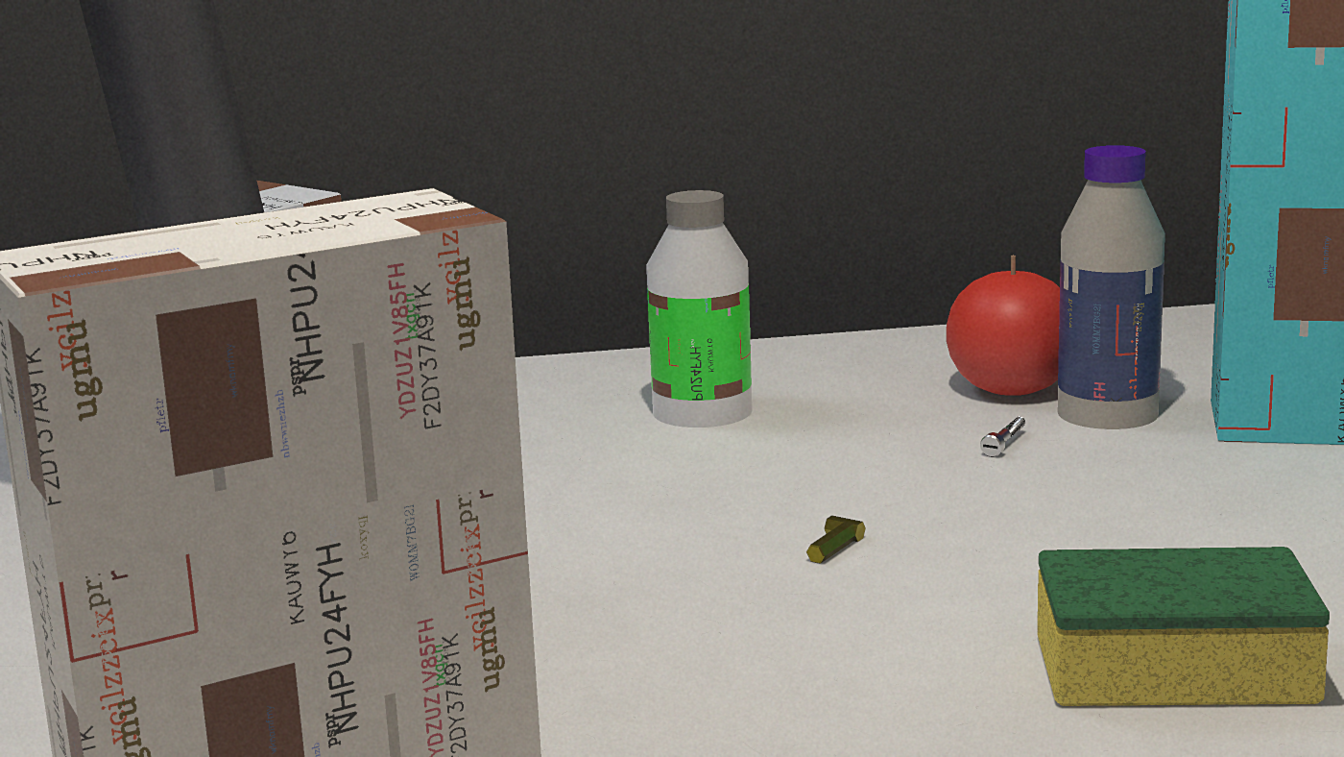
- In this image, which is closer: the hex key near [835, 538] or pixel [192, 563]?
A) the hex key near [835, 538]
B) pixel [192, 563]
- B
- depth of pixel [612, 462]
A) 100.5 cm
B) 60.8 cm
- A
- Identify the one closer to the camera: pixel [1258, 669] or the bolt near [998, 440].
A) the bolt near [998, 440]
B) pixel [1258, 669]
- B
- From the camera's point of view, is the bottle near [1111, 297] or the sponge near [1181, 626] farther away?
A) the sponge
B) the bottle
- B
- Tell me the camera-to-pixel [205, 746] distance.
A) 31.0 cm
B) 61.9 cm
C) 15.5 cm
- B
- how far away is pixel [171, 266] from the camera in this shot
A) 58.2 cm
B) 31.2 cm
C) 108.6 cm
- A
